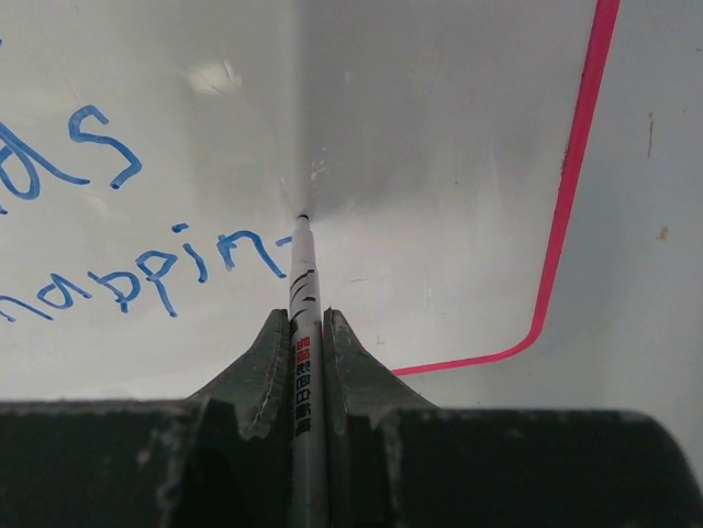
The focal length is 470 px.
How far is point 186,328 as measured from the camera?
0.230m

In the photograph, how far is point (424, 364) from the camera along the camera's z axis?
10.77 inches

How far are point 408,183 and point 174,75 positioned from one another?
3.50 inches

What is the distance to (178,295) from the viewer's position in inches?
8.37

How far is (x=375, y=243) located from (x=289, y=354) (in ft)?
0.344

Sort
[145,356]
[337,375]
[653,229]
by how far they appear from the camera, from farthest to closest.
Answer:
[653,229] > [145,356] > [337,375]

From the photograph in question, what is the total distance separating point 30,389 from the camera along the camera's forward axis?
0.259m

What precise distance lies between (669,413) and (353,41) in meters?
0.288

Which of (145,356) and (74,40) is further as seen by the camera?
(145,356)

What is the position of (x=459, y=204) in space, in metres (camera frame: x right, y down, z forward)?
(0.042, -0.023, 0.189)

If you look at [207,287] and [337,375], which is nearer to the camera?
[337,375]

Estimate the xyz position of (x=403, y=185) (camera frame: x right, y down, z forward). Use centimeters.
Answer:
(1.9, -2.9, 18.0)

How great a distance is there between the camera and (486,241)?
20.5cm

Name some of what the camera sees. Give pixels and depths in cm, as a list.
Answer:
- whiteboard (414, 144): 16.7 cm
- marker (303, 276): 14.9 cm

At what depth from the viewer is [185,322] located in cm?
22.7

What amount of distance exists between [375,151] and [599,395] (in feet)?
0.738

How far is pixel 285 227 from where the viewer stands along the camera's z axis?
0.620 feet

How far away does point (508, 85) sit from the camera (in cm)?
15.5
